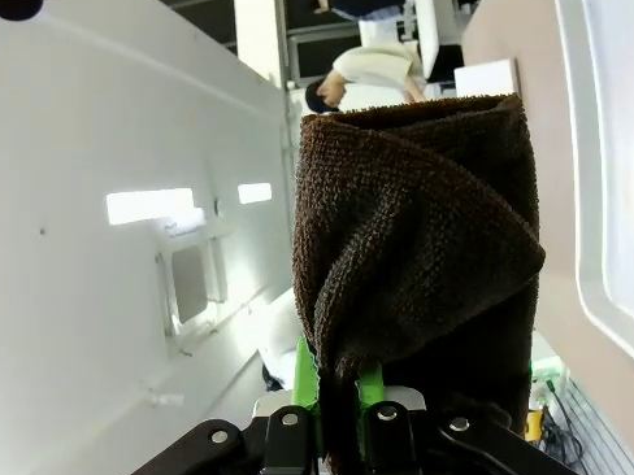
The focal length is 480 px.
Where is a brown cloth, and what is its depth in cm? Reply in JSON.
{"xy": [417, 262], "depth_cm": 12.4}
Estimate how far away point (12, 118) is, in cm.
176.3
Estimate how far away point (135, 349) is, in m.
2.516
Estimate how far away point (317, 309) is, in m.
0.130
